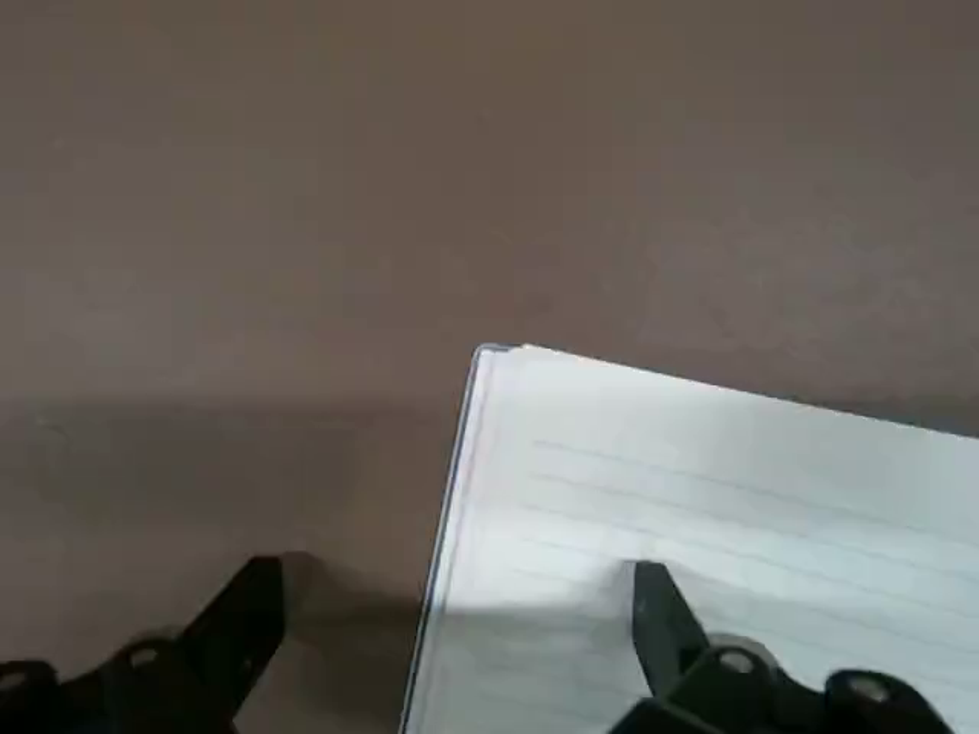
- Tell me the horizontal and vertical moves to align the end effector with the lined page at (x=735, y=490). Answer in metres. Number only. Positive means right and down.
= [0.066, -0.025]
